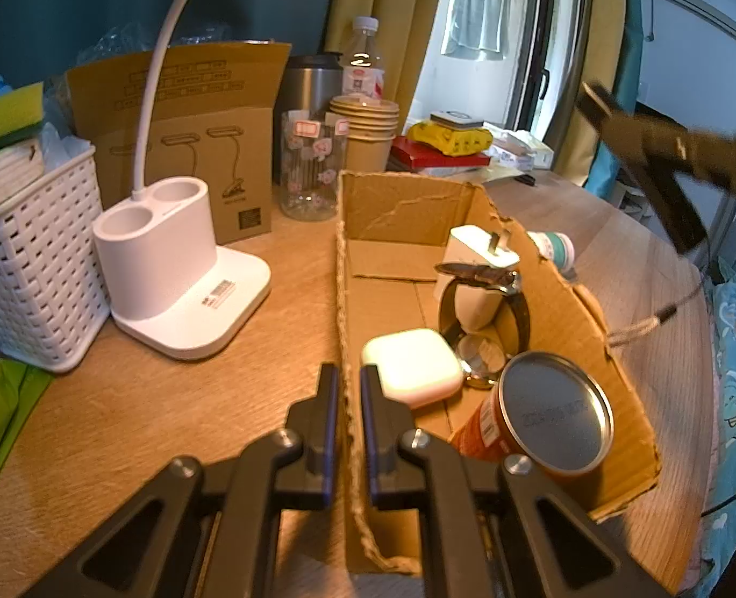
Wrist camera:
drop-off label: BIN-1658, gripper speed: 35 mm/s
1. I need to know: is the wristwatch at <486, 299> nearer the camera than the orange tin can at <552, 420> is? Reply YES or NO.
NO
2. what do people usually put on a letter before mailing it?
A postage stamp
3. Please tell me the depth of the white charger plug at <479, 251> as seen from the camera. [inches] Just the number.
7.7
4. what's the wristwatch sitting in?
The wristwatch is in the open cardboard box.
5. Report the point-to-point distance between the wristwatch at <486, 299> and the surface at <236, 460>. [inches] Just the number.
7.0
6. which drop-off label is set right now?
The drop-off label is BIN-1658.
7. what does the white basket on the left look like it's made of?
It looks like woven-style plastic.
8. What is the distance between the camera and the open cardboard box at <455, 213>, in inches? Just the number.
11.2
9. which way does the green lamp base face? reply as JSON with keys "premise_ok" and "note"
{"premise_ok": false, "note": "the lamp base is white, not green"}
